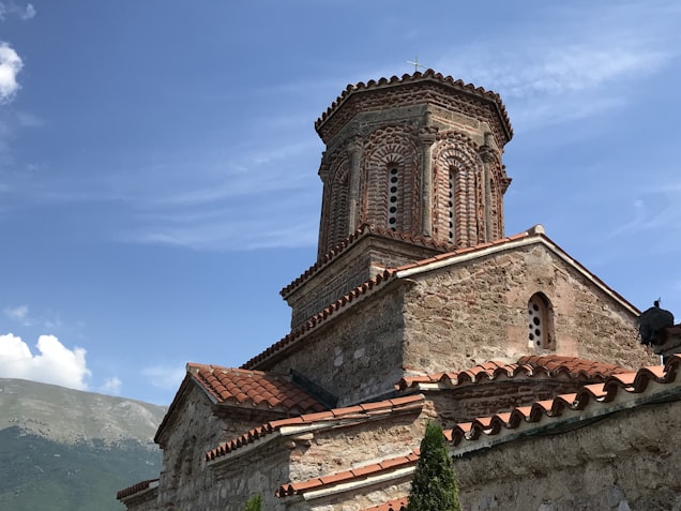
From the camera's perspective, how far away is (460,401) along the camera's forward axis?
27.5 feet

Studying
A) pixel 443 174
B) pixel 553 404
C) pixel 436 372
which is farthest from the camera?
pixel 443 174

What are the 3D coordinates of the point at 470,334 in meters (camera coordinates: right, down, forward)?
(1.64, 0.99, 9.48)

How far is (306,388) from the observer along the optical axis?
11076 millimetres

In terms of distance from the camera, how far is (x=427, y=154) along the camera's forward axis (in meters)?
13.2

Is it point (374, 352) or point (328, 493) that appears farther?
point (374, 352)

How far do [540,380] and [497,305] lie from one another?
5.45 ft

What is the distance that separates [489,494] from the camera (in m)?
5.24

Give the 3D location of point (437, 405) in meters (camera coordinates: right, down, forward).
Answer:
(1.06, 1.64, 8.30)

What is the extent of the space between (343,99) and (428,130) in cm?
186

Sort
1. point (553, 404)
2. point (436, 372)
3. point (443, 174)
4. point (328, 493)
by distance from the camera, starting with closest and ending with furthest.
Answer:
point (553, 404) → point (328, 493) → point (436, 372) → point (443, 174)

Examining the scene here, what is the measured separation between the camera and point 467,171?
13593mm

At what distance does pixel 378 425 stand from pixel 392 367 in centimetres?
120

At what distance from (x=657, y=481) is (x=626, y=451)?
22 cm

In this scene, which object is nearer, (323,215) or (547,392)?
(547,392)

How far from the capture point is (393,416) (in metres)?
8.04

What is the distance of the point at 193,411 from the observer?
10883 millimetres

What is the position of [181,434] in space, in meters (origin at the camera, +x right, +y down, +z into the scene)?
(-2.36, 2.66, 11.25)

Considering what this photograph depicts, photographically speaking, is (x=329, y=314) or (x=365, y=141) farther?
(x=365, y=141)

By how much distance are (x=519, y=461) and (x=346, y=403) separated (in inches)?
201

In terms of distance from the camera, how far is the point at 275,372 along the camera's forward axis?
40.5 feet

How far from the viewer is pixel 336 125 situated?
14.4 m

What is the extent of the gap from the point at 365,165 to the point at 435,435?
9137mm
